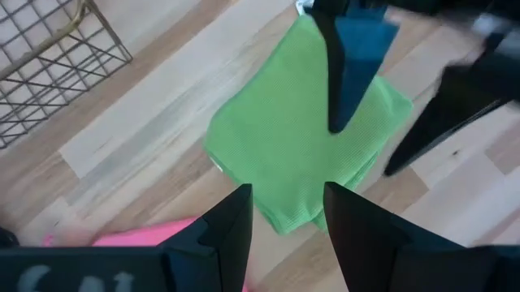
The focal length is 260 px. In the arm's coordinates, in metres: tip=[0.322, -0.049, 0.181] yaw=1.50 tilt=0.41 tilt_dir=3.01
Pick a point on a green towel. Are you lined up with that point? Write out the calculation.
Green towel: at (271, 145)
Where the gripper would land: (268, 176)
Error right in the picture ≈ 0.005 m
Error up in the picture ≈ 0.034 m
Picture right, in the arm's axes = (cos(yaw), sin(yaw)) = (cos(1.50), sin(1.50)) = (0.071, 0.997)
Picture up, in the arm's axes = (-sin(yaw), cos(yaw)) = (-0.997, 0.071)
Move = error right * picture right + error up * picture up = 0.005 * (0.071, 0.997) + 0.034 * (-0.997, 0.071) = (-0.034, 0.007) m
Goal = tip + move = (0.322, -0.049) + (-0.034, 0.007) = (0.288, -0.042) m
Distance to move = sqrt((-0.034)^2 + 0.007^2) = 0.035 m
Lined up (within 0.02 m)? 0.035 >= 0.02, so no
